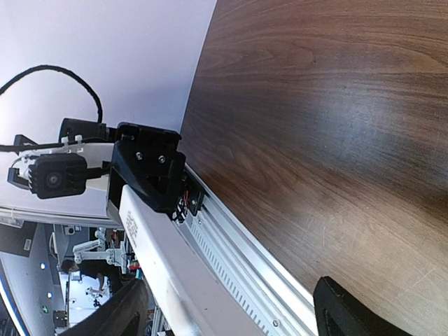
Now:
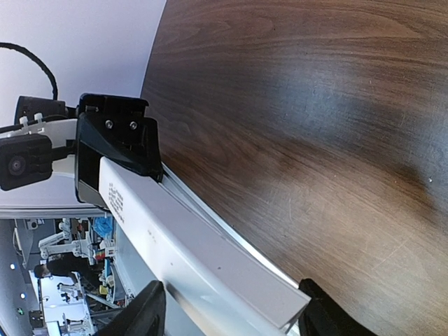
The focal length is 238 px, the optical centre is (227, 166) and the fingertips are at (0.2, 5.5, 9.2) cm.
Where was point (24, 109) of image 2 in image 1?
[67, 130]
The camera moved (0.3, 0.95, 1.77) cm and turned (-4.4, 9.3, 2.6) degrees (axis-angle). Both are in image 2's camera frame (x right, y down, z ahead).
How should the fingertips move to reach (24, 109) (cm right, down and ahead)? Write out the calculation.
In image 1: (67, 130)
Lens distortion: too large to triangulate
Estimated depth: about 17.6 cm
Right of the camera: about -20.8 cm
Down from the camera: about -5.8 cm
From the fingertips = (right, down, depth) - fingertips = (-20.8, -5.8, 17.6) - (0.2, 5.5, 9.2) = (-21.0, -11.3, 8.4) cm
Would closing now pinch that exact spot? no
